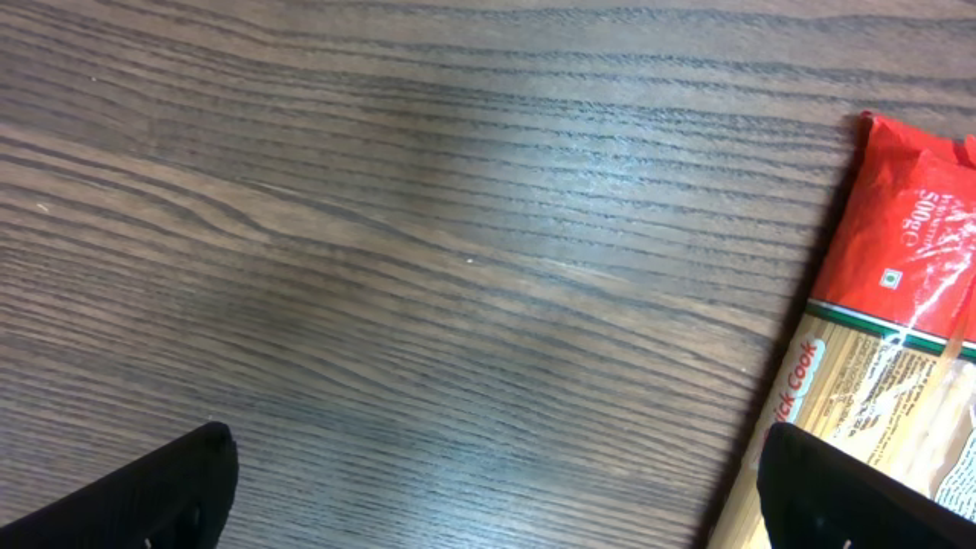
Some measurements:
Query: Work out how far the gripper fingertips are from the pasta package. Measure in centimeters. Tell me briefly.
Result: approx 14.7 cm
